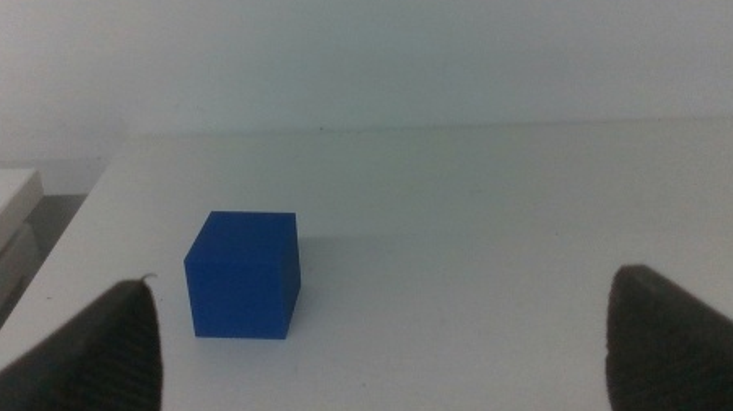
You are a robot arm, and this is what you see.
How far left/right must the TCP travel to sit in line with the blue cube?
A) 2.6 inches to the right B) 2.6 inches to the left
B)
How far must the jaws travel forward to reach the level of the blue cube?
A) 1.9 inches B) 4.2 inches C) 0.9 inches D) 9.1 inches
D)
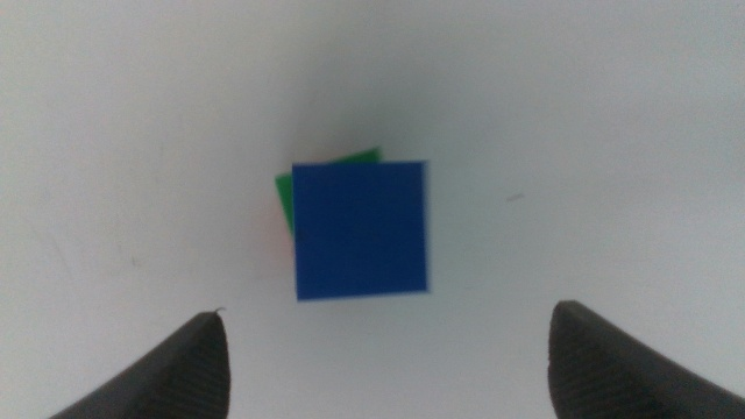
How far left/right must the TCP travel to sit in line with the blue cube?
0.4 inches to the left.
How far must the jaws travel forward to reach the level of the blue cube?
A) 12.7 inches B) 2.2 inches C) 7.1 inches D) 4.0 inches
D)
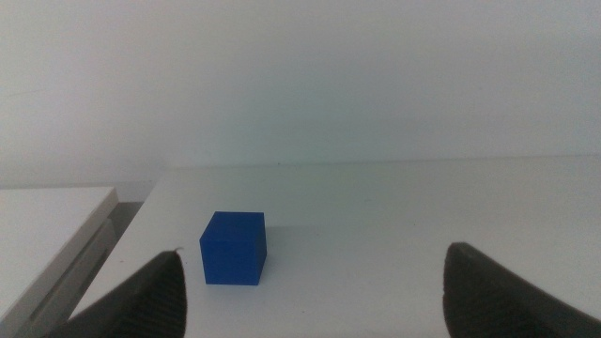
How far left/right must the TCP travel to sit in line with the blue cube?
A) 2.6 inches to the right B) 2.6 inches to the left
B)
How far must the jaws travel forward to reach the level of the blue cube?
A) 2.0 inches B) 5.6 inches C) 9.2 inches D) 3.4 inches
C)
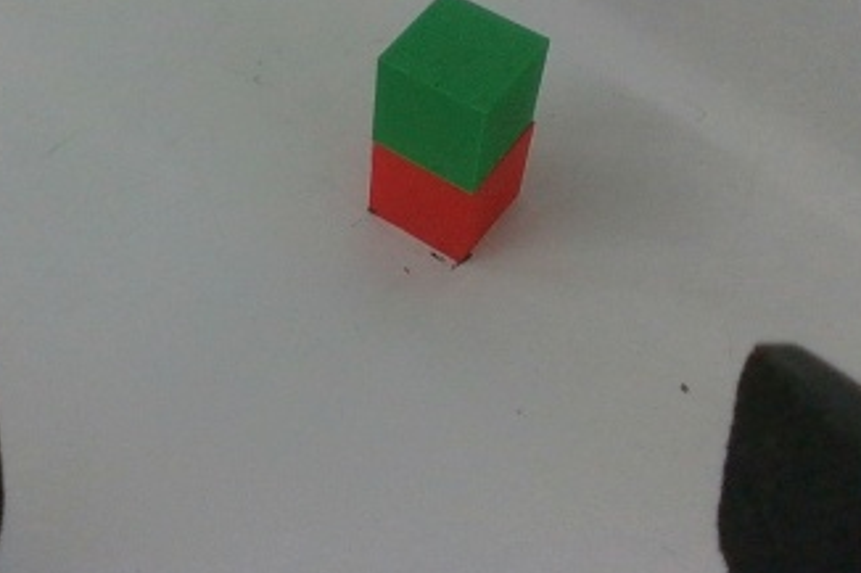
How far left/right must the TCP travel to sit in line with the green cube?
A) 2.2 inches to the left B) 2.2 inches to the right
B)
How far must the jaws travel forward to reach the level of the green cube?
A) 47.7 inches B) 25.2 inches C) 13.3 inches
C)
